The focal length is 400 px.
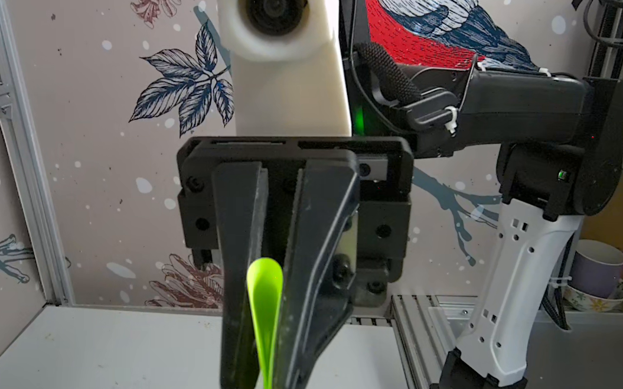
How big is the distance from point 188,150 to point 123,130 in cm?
63.0

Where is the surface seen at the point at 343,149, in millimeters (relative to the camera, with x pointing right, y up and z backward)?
(12, 18, -172)

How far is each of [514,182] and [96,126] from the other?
2.249 ft

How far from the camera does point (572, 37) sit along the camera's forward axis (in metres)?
0.677

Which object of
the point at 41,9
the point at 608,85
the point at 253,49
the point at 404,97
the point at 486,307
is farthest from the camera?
the point at 41,9

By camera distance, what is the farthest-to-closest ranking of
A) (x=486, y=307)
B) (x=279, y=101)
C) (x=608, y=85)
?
(x=486, y=307), (x=608, y=85), (x=279, y=101)

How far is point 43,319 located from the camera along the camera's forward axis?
0.749m

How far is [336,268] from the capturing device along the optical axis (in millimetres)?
162

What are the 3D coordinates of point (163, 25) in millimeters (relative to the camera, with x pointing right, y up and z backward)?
(-255, 269, -650)

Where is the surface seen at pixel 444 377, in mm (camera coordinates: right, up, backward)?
(166, -219, -534)

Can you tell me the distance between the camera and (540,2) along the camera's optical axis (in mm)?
657

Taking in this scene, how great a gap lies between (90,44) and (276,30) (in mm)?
682

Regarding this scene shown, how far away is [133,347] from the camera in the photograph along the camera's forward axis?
2.284 feet

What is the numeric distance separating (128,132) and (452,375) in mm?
642

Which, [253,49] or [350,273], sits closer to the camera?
[253,49]

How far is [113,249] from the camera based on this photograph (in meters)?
0.814

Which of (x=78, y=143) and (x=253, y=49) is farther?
(x=78, y=143)

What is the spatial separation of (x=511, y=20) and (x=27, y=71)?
32.97 inches

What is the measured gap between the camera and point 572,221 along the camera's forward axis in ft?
1.397

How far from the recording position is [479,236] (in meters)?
0.815

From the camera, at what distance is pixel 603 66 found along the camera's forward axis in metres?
0.667

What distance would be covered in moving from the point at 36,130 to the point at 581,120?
0.843 metres

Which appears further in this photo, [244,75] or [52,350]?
[52,350]
